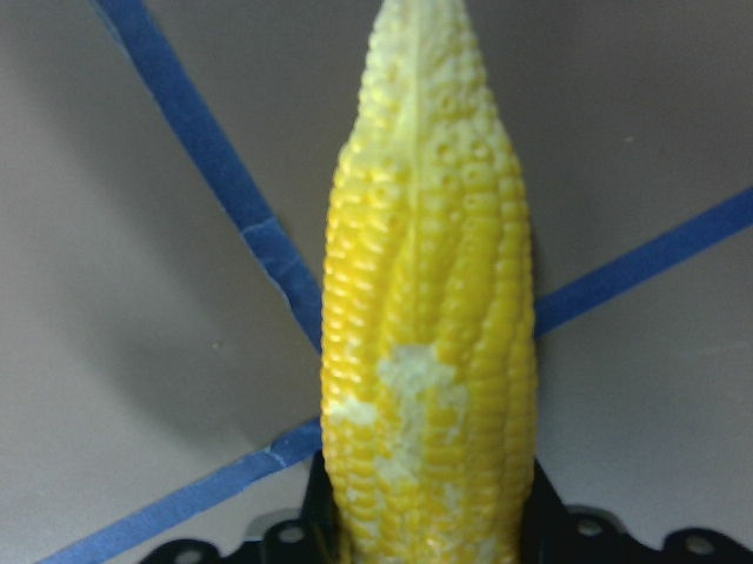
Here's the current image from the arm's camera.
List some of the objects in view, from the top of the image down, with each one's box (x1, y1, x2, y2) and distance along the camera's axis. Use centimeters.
blue tape: [95, 0, 321, 350], 12.6 cm
blue tape: [535, 188, 753, 337], 14.8 cm
blue tape: [40, 419, 321, 564], 16.1 cm

